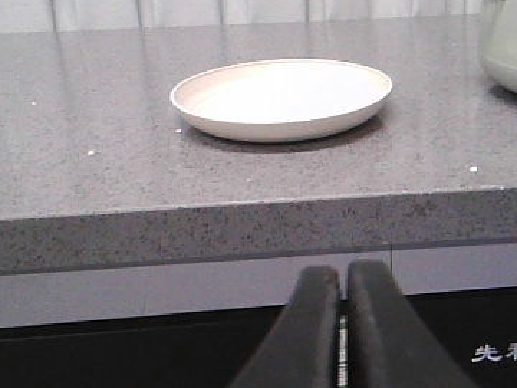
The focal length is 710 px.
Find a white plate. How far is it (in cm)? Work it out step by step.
Location: (272, 101)
Endpoints: (171, 100), (385, 100)
Size in pixels = 385 - 171 = 214 px
Real size ≈ 18.3 cm
Depth = focal length × real size / size in pixels = 710 × 18.3 / 214 = 60.7 cm
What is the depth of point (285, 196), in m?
0.485
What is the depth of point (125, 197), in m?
0.491
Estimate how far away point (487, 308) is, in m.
0.533
